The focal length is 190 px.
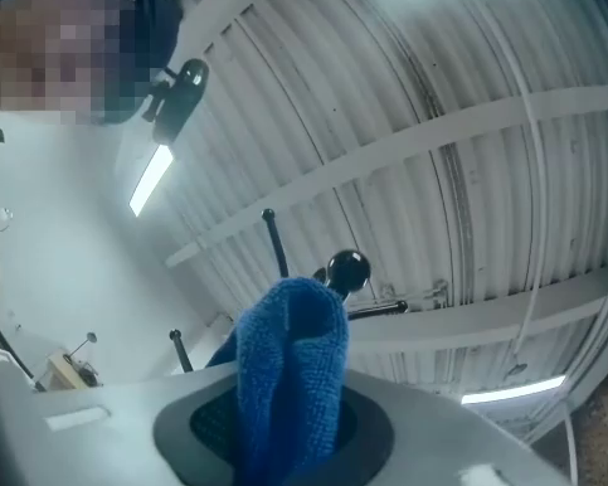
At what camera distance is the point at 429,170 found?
1.245 metres

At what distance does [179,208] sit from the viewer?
7.796 feet

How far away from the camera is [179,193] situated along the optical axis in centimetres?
222.9

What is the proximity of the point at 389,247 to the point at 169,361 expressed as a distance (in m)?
3.517

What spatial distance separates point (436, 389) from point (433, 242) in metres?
2.582

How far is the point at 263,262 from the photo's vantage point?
2268 mm

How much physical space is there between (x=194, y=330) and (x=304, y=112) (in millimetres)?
3449

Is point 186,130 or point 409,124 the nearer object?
point 409,124

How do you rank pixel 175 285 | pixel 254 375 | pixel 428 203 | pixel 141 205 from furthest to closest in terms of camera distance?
pixel 175 285 > pixel 141 205 > pixel 428 203 > pixel 254 375

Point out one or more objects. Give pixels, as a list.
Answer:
- cloth (290,369)
- hook knob (348,271)

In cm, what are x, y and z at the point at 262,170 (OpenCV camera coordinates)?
(-37.7, -68.6, 171.7)

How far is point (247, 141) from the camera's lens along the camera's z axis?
162.2 centimetres

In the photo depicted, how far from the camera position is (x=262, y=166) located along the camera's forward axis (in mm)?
1697

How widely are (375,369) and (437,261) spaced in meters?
1.964

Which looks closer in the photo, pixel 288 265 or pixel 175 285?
pixel 288 265

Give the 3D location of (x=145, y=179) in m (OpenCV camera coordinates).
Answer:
(-1.468, -0.648, 1.412)

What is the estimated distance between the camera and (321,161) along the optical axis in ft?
4.947

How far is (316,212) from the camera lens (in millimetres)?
1727
